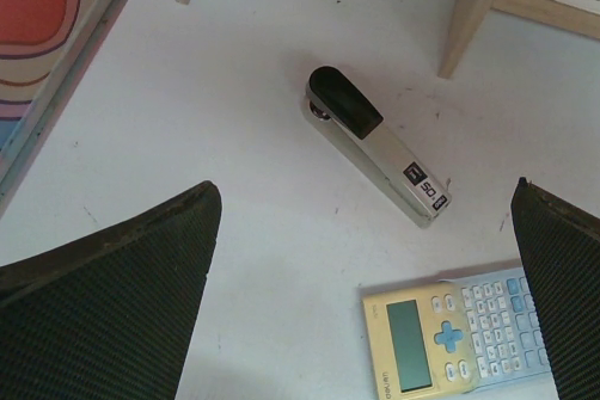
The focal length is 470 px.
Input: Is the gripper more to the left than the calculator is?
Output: yes
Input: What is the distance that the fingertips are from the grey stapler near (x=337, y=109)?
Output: 21.1cm
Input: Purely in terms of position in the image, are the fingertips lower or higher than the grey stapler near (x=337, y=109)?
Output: lower
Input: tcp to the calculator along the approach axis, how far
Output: 2.6cm
